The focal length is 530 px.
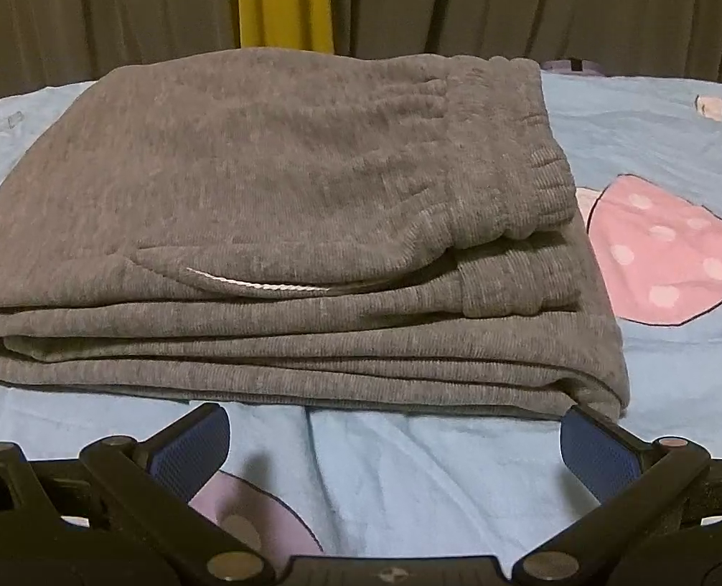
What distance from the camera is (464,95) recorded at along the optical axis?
247mm

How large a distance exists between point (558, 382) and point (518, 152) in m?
0.093

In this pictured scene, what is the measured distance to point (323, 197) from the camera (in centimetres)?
22.3

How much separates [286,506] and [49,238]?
0.170 m

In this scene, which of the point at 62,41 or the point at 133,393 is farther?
the point at 62,41

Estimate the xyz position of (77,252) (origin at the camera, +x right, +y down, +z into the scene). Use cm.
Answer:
(-12.3, -1.7, 20.8)

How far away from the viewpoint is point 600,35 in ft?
3.421

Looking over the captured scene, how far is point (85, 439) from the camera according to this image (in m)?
0.190

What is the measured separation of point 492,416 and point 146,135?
238 mm

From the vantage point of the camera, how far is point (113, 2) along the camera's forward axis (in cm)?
104.0

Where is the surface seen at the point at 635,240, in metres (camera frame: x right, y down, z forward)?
(0.153, -0.029, 0.270)

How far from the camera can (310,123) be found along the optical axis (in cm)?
26.7

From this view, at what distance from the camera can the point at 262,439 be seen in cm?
18.5

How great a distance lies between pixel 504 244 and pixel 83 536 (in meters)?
0.177

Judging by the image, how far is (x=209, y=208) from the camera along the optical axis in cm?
23.2

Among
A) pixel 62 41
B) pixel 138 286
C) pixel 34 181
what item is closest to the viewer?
pixel 138 286

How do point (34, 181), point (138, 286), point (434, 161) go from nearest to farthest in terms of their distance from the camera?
point (138, 286), point (434, 161), point (34, 181)

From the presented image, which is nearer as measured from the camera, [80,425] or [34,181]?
[80,425]

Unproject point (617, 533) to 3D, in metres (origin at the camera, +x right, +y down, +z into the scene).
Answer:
(0.034, 0.033, 0.061)

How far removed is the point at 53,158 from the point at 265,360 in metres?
0.204

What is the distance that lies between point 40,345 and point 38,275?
0.032 m

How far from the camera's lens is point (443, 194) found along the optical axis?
0.201 metres
